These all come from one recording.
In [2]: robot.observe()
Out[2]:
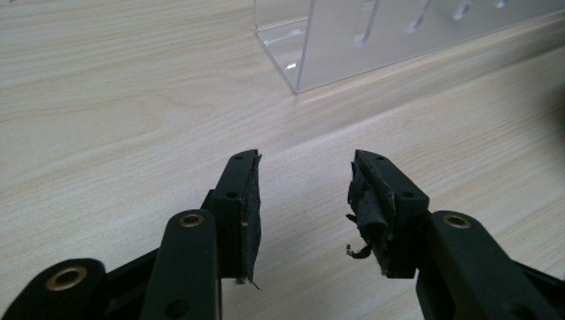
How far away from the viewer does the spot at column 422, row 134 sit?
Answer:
18.1 cm
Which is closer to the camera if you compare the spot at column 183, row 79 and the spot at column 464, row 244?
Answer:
The spot at column 464, row 244
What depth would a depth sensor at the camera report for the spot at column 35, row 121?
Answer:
16.2 cm
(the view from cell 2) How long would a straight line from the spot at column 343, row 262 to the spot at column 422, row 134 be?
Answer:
9.8 cm
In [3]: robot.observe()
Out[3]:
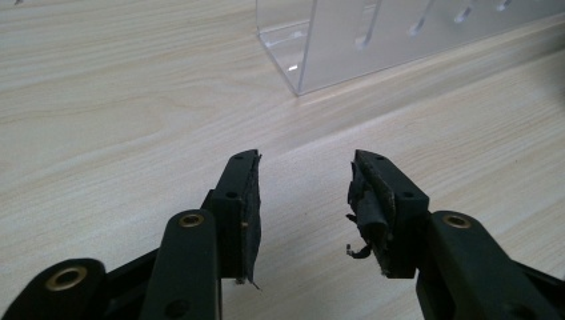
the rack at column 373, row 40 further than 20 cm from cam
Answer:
No
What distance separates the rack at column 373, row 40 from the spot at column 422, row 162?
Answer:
7.8 cm
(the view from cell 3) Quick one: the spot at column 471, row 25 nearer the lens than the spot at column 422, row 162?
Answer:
No
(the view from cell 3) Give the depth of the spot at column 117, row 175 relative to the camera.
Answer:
15.2 cm
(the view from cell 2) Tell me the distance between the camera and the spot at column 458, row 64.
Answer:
21.6 cm
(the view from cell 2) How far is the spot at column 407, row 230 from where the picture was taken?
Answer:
7.5 cm
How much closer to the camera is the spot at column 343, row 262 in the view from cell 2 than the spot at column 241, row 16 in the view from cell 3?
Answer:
8.8 cm
